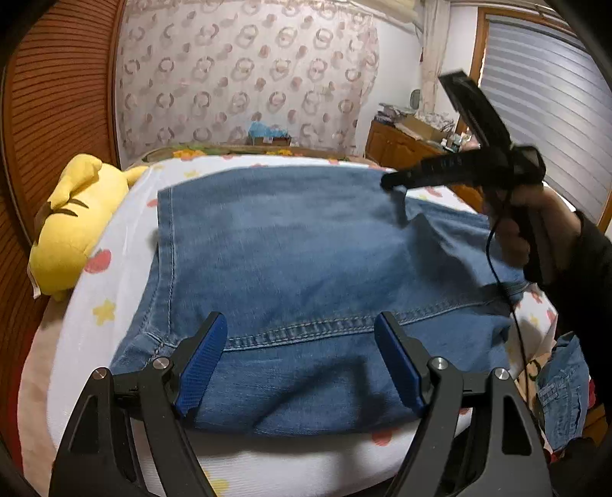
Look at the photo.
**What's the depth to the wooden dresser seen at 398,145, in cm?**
approx. 173.9 cm

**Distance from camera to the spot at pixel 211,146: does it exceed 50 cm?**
yes

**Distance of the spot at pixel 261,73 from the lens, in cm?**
approx. 146.7 cm

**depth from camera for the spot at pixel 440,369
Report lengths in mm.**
approx. 64 mm

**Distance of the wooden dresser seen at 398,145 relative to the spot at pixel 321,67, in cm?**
approx. 95.5 cm

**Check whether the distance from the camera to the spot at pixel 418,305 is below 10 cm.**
no

